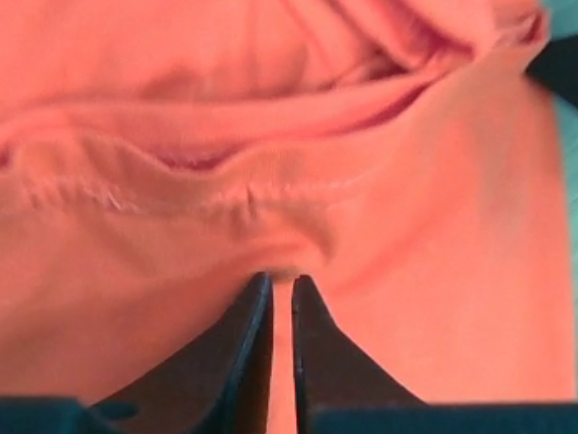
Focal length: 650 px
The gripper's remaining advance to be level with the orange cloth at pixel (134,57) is 3.7 cm.
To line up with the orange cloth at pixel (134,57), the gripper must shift left.
